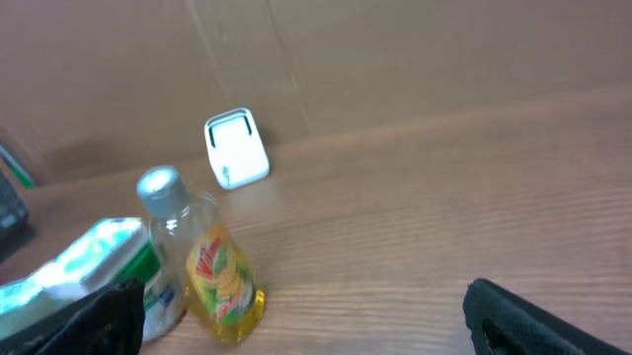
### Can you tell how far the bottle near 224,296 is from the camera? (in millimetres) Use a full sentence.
Looking through the camera, the bottle near 224,296 is about 268 millimeters away.

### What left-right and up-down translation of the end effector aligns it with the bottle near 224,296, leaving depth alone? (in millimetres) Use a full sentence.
Lining up the fingers on the bottle near 224,296 means moving them 75 millimeters left and 132 millimeters down.

